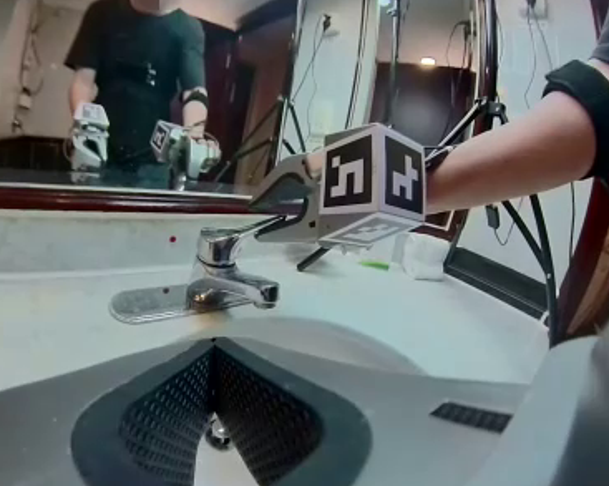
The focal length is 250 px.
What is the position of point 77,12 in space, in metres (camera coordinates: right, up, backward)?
(-1.436, 1.656, -0.810)

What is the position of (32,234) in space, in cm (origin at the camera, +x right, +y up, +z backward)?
(-34.0, 0.0, -19.6)

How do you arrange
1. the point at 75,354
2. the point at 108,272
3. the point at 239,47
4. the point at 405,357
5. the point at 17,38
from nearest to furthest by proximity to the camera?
the point at 75,354
the point at 108,272
the point at 405,357
the point at 17,38
the point at 239,47

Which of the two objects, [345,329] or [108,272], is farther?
[345,329]

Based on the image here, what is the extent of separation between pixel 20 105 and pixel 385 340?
7.576 ft

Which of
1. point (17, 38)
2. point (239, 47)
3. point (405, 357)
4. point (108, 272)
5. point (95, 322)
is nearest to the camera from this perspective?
point (95, 322)

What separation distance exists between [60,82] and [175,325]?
207.5 cm

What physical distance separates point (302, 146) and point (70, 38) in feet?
6.204

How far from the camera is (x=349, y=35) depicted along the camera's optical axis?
2.955 feet

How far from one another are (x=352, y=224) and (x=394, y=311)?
36.7 cm

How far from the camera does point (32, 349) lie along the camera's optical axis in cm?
14.3

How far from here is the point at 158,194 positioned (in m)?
0.319

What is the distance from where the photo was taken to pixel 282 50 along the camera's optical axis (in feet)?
4.643

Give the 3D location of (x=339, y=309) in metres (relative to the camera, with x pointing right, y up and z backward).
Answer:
(0.062, -0.114, -0.450)

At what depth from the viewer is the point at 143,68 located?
64.9cm

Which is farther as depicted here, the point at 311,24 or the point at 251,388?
the point at 311,24

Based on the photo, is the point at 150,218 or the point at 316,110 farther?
the point at 316,110

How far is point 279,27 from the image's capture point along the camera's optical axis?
1.337 meters

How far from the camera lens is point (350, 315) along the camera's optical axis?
0.441 m

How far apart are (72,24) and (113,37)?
1243 mm

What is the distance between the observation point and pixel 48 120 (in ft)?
3.351

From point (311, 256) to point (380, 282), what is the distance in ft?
0.637

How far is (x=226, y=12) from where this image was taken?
1.303m
